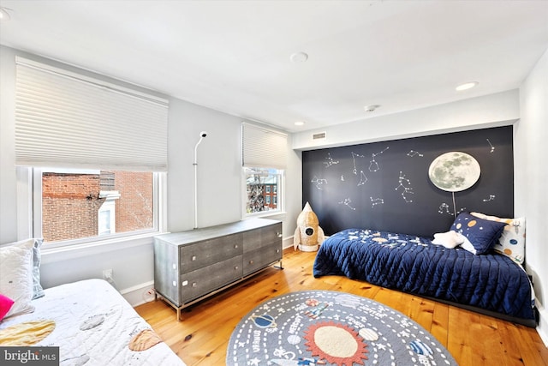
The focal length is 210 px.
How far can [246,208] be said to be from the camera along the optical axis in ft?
11.5

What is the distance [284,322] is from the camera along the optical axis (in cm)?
196

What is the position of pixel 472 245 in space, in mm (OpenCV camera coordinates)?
(2270, 716, 2451)

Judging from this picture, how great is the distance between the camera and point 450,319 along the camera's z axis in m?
2.06

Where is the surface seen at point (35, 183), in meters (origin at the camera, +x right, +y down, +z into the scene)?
(-1.98, 0.00, 1.78)

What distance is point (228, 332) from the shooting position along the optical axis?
187 cm

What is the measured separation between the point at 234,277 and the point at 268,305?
52 centimetres

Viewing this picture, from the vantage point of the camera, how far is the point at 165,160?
2.45m

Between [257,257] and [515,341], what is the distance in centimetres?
247

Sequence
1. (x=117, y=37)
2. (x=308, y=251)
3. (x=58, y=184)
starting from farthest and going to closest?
(x=308, y=251), (x=58, y=184), (x=117, y=37)

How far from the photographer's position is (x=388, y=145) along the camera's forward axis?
11.7 ft

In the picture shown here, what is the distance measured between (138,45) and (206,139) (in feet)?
4.40

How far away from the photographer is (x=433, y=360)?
5.09 feet

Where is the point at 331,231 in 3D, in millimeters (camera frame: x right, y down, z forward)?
(1146, 967, 4242)

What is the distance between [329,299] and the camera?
7.78 ft

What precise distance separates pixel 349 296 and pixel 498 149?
2.65 meters

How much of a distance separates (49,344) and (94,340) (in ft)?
0.69

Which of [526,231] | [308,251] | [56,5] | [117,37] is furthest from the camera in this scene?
[308,251]

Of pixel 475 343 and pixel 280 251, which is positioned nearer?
pixel 475 343

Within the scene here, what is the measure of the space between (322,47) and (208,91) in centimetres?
137

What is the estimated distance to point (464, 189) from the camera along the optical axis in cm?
293

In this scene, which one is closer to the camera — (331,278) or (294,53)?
(294,53)

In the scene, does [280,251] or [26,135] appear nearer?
[26,135]
